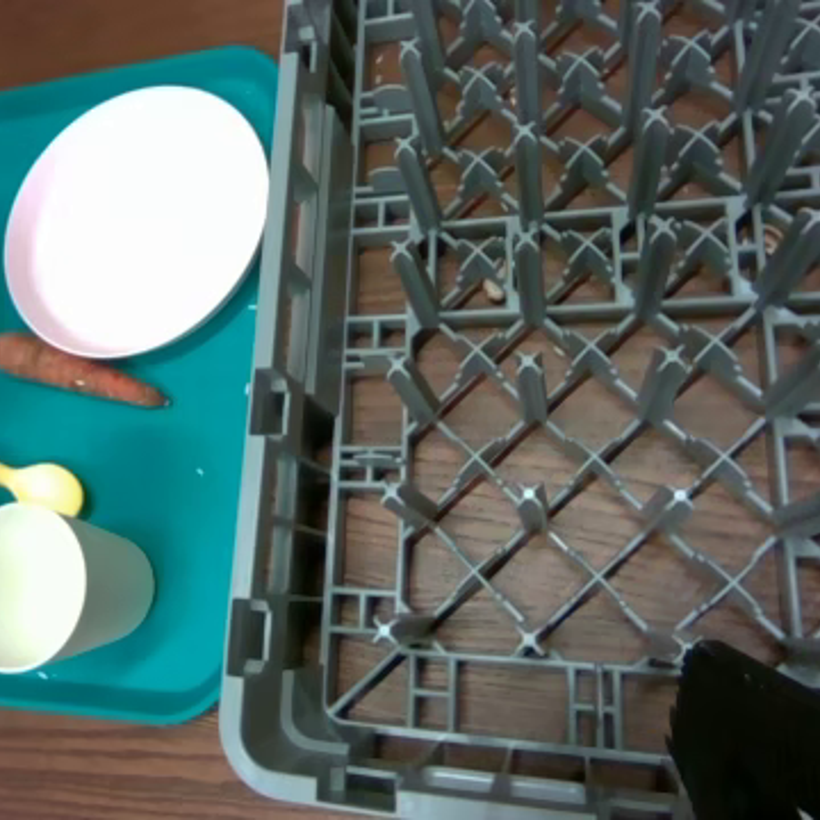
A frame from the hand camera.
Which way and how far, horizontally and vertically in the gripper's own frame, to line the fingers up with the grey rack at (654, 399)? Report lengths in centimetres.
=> Right 14 centimetres and down 6 centimetres.
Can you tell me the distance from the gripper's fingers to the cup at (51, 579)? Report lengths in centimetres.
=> 28 centimetres.
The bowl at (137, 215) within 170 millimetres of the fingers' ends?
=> Nope.
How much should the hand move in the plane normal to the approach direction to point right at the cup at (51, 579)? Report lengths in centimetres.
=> Left 13 centimetres and down 15 centimetres.
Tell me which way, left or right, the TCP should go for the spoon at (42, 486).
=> Left.
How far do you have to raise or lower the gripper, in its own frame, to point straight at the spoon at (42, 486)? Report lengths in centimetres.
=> Down 15 centimetres.
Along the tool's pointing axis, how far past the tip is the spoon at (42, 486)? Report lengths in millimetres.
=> 304 millimetres.
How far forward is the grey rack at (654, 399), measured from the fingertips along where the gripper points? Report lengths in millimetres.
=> 216 millimetres.
